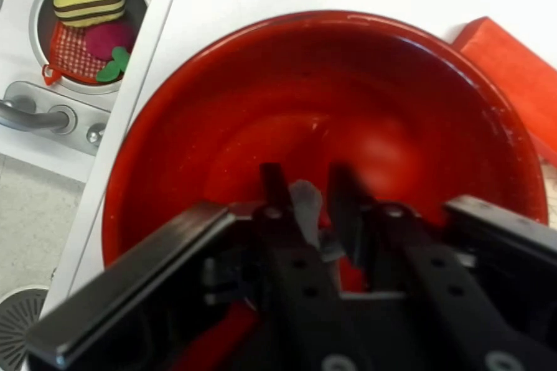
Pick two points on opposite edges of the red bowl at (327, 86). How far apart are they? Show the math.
Physical span: about 13.5 cm
Opposite edges: (122, 145), (513, 109)
Span in pixels = sqrt((513 - 122)^2 + (145 - 109)^2) = 393 px
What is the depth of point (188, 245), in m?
0.111
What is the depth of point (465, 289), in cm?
8.9
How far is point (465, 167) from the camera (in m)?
0.178
